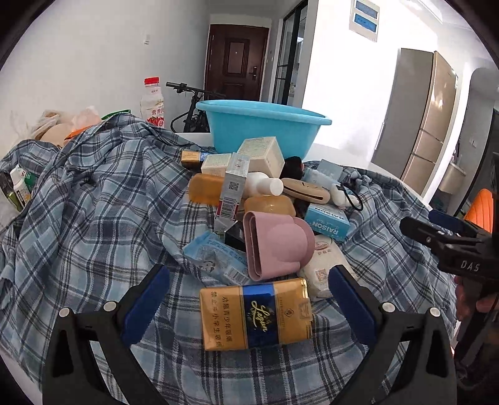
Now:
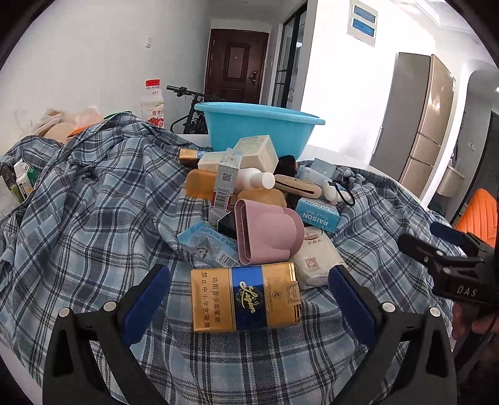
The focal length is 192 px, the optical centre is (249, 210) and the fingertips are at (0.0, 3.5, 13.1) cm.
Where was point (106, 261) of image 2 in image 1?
[108, 275]
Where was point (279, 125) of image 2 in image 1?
[285, 125]
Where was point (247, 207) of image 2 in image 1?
[256, 219]
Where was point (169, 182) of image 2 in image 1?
[171, 186]
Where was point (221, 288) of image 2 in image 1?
[232, 307]
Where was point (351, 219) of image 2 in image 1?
[359, 225]
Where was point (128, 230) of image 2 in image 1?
[130, 242]
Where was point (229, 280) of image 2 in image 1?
[240, 300]
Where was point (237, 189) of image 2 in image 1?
[243, 196]
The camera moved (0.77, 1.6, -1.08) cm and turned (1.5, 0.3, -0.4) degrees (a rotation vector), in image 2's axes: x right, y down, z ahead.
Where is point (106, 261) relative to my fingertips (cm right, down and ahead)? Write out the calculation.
Same point in image 1: (108, 275)
Lens distortion: too large to triangulate
Depth by eye ≈ 16.7 cm
Right of the camera ≈ -16.2 cm
Down from the camera ≈ 5.7 cm
Offset = (right, down, depth) − fingertips = (-16.2, 5.7, 16.7) − (0.0, 3.5, 13.1) = (-16.2, 2.2, 3.6) cm
Between the fingers? no
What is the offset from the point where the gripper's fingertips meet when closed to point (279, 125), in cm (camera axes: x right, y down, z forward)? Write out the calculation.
Same point in image 1: (285, 125)
Lens distortion: small
Without the rotation = (285, 125) rotated by (-1.5, -0.3, 0.4) degrees = (284, 131)
Disparity in y = 131 − 125 = 6 px, too small to triangulate
Depth by eye ≈ 30.7 cm
Right of the camera ≈ 5.3 cm
Down from the camera ≈ -14.8 cm
Offset = (right, down, depth) − fingertips = (5.3, -14.8, 30.7) − (0.0, 3.5, 13.1) = (5.3, -18.3, 17.6) cm
Between the fingers? no
